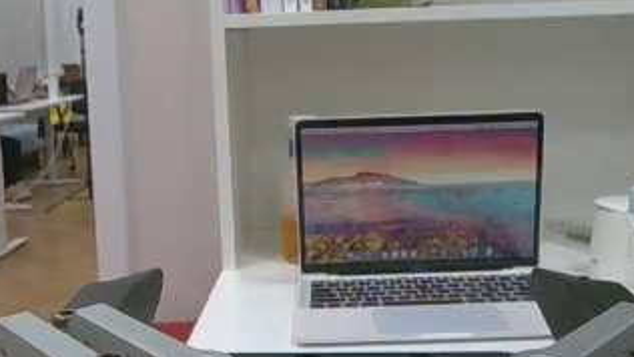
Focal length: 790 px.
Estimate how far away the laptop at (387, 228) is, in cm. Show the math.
Real span ≈ 29.8 cm
Opposite edges: (298, 231), (539, 224)
Apparent span = √((539 − 298)² + (231 − 224)²) = 241 px
Distance from the camera = focal length × real span / apparent span = 790 × 29.8 / 241 = 97.7 cm
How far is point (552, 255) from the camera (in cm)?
107.9
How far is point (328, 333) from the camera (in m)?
0.80
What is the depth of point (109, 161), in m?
1.31
